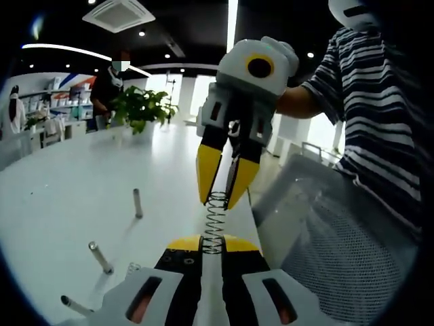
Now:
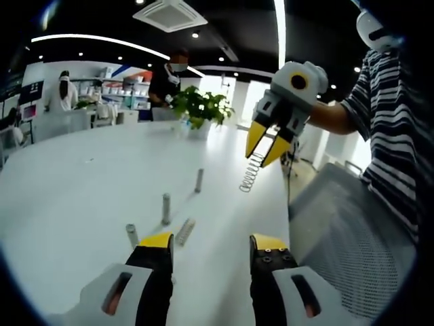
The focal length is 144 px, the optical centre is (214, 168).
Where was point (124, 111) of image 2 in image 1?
[72, 123]
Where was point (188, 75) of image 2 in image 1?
[134, 76]
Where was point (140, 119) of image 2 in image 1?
[88, 129]
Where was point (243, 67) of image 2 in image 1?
[190, 62]
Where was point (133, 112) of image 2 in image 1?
[80, 123]
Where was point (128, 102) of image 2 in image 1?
[75, 112]
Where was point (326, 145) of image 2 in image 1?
[279, 128]
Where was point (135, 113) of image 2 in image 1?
[82, 123]
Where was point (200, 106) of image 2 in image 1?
[141, 108]
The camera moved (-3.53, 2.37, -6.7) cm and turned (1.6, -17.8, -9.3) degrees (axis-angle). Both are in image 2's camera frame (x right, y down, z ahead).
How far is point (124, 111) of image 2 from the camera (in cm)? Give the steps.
In image 1: (72, 123)
Lens distortion: too large to triangulate
Estimated depth ≈ 240.8 cm
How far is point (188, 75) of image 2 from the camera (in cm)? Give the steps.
In image 1: (134, 76)
Lens distortion: too large to triangulate
Estimated depth ≈ 497.4 cm
